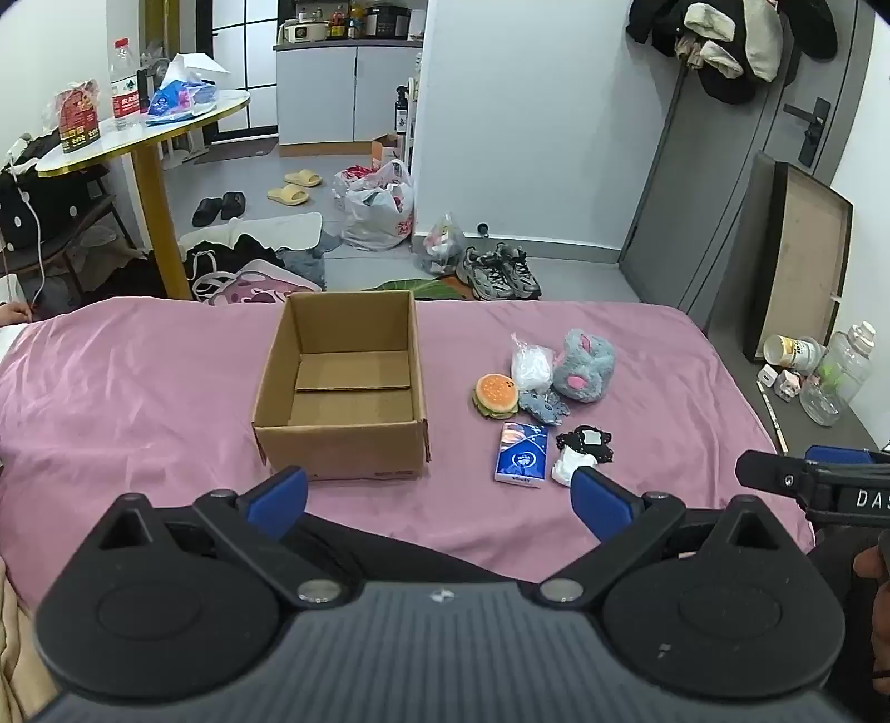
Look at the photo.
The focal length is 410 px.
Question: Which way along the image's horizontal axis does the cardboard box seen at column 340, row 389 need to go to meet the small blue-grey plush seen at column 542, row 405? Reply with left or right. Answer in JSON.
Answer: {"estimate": "right"}

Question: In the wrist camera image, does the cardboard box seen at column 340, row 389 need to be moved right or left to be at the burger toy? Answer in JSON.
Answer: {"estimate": "right"}

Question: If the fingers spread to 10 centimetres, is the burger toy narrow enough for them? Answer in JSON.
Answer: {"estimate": true}

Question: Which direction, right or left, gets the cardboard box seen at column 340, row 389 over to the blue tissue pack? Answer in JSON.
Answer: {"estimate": "right"}

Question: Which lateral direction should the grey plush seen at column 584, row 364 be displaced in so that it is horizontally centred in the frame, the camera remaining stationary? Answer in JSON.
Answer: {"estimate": "left"}

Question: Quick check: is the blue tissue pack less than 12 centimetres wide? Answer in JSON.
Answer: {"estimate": true}

